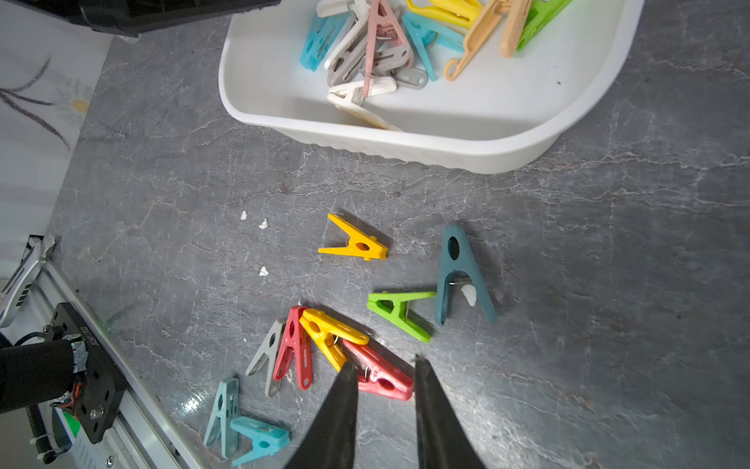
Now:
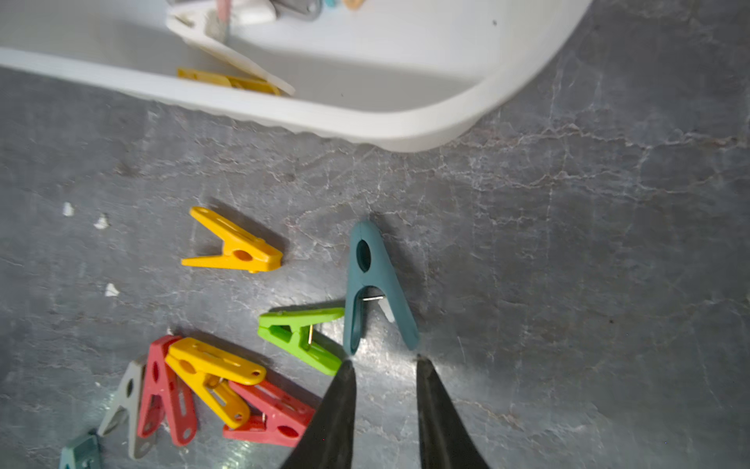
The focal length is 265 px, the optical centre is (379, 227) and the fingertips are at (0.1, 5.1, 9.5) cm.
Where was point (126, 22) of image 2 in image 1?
[299, 98]
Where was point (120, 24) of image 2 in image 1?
[295, 99]
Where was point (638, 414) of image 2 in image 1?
[716, 409]
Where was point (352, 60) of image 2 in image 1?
[449, 113]
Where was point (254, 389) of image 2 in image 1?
[361, 349]
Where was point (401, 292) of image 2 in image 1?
[482, 281]
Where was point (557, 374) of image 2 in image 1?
[626, 362]
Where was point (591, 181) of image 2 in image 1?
[650, 196]
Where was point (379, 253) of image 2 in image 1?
[465, 247]
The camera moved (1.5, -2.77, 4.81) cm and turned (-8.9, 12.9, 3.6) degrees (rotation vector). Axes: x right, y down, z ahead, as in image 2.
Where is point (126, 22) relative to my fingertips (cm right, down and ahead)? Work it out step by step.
Match in image 1: (299, 98)
Lens distortion: small
Without the rotation = (299, 98) rotated by (8.9, -12.9, -3.6) degrees = (204, 32)
Parallax in x = 204 - 126 = 78 px
Pixels from centre = 204 - 379 = -175 px
Depth = (focal length × move right - pixels from centre × move ahead) / parallax = (265 × 1.5 - (-175) × 4.81) / 78 = (397.5 - (-841.75)) / 78 = 1239.25 / 78 = 15.9 cm
Right of the camera ≈ -15.3 cm
Down from the camera ≈ -11.5 cm
Offset = (right, down, depth) - fingertips = (-15.3, -11.5, 15.9) - (0.1, 5.1, 9.5) = (-15.4, -16.6, 6.4) cm
Would the fingertips close on that exact spot? no
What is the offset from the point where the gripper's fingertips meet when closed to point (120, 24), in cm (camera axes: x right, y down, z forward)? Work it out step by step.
Match in image 1: (295, 99)
Lens distortion: small
Without the rotation = (295, 99) rotated by (8.9, -12.9, -3.6) degrees = (198, 33)
Parallax in x = 198 - 120 = 78 px
Pixels from centre = 198 - 379 = -181 px
Depth = (focal length × move right - pixels from centre × move ahead) / parallax = (265 × 1.5 - (-181) × 4.81) / 78 = (397.5 - (-870.61)) / 78 = 1268.11 / 78 = 16.3 cm
Right of the camera ≈ -16.1 cm
Down from the camera ≈ -11.6 cm
Offset = (right, down, depth) - fingertips = (-16.1, -11.6, 16.3) - (0.1, 5.1, 9.5) = (-16.2, -16.7, 6.8) cm
Would the fingertips close on that exact spot? no
